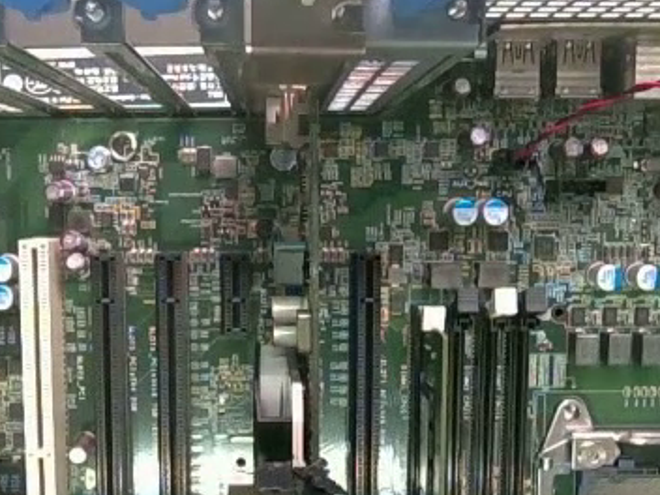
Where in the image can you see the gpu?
[287, 362]

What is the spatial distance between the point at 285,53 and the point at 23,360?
144 millimetres

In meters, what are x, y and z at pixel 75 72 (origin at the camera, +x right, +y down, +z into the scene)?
(-0.055, -0.038, 0.155)

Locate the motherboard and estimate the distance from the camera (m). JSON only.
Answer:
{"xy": [203, 229], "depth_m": 0.234}

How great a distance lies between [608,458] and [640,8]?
140 mm

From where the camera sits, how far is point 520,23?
0.658 ft

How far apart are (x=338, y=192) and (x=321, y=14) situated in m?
0.113

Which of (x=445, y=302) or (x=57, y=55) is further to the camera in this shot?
(x=445, y=302)

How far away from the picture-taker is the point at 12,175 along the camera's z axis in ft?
0.747

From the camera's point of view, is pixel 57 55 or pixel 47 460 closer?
pixel 57 55

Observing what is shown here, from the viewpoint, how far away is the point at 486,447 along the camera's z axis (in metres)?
0.244

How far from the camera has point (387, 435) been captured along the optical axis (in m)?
0.242

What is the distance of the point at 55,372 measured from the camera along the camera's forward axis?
22.5cm

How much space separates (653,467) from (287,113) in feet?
0.551

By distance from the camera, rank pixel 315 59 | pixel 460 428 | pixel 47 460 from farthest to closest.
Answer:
pixel 460 428 → pixel 47 460 → pixel 315 59

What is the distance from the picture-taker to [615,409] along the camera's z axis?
0.247m

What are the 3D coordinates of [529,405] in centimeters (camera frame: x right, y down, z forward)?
(6.4, 5.1, 24.5)

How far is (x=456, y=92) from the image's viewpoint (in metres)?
0.227

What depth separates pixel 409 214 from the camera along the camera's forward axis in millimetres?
238
